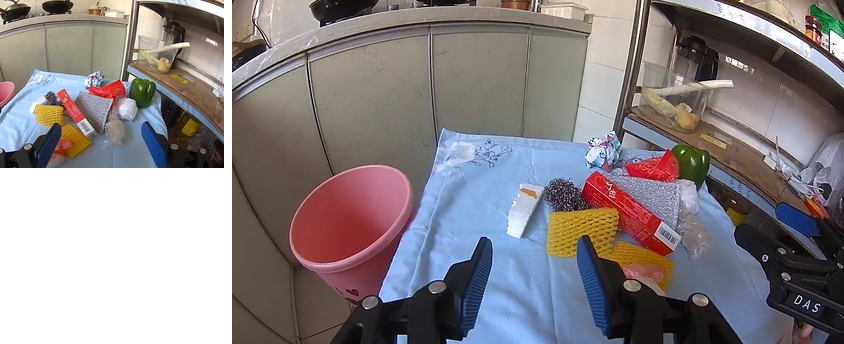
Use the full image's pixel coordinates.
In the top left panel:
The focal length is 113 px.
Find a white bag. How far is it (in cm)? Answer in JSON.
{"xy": [127, 107], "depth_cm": 27.4}
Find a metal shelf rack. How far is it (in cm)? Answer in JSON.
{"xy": [169, 92], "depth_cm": 40.6}
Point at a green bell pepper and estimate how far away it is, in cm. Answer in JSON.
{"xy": [143, 91], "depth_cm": 30.5}
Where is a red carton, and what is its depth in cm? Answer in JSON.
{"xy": [75, 111], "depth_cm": 24.1}
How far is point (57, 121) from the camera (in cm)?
24.4
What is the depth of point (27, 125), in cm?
24.6
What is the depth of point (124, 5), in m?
0.890
